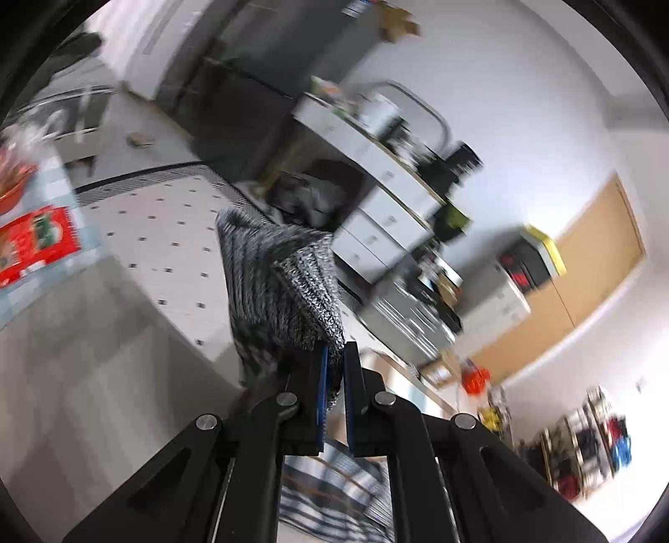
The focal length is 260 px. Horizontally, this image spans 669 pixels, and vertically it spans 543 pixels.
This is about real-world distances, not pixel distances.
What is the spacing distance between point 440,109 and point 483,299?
3.934 feet

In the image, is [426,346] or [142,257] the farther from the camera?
[426,346]

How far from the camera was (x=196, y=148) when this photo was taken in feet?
4.207

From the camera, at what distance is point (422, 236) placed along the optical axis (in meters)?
1.269

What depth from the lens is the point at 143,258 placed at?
2.299 feet

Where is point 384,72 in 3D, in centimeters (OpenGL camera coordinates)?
(33.0, 134.3, -120.3)

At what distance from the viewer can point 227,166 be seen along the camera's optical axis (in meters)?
1.299

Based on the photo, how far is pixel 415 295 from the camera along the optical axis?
1.154m

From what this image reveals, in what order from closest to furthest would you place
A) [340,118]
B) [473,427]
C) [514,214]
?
1. [473,427]
2. [340,118]
3. [514,214]

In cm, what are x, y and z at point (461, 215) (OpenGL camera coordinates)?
(71.8, 38.0, -127.1)

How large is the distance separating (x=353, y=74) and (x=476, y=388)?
2.343 metres

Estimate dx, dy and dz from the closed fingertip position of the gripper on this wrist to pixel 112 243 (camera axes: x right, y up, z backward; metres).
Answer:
(-0.758, 0.175, -0.508)

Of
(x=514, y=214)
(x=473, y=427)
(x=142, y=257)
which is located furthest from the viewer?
(x=514, y=214)

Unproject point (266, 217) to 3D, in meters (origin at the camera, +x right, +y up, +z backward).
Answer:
(-0.361, 0.365, -1.361)

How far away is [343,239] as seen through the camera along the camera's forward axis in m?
1.388

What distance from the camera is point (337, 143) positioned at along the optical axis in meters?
1.121

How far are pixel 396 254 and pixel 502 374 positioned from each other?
1798 mm

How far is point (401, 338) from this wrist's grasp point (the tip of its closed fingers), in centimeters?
120.1

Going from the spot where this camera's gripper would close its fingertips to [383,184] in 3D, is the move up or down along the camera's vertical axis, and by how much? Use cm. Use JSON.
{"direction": "up", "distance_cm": 52.5}

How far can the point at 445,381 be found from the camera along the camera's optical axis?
1.371 metres

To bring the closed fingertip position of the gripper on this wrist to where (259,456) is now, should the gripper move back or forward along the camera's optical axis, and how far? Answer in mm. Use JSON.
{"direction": "back", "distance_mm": 82}

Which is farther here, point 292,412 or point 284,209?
point 284,209

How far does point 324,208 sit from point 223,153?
2.276 feet

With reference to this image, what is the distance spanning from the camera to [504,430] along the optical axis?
1.416 metres

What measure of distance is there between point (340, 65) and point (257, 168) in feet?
2.625

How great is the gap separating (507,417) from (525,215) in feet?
5.340

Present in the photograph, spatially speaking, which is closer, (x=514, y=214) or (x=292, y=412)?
(x=292, y=412)
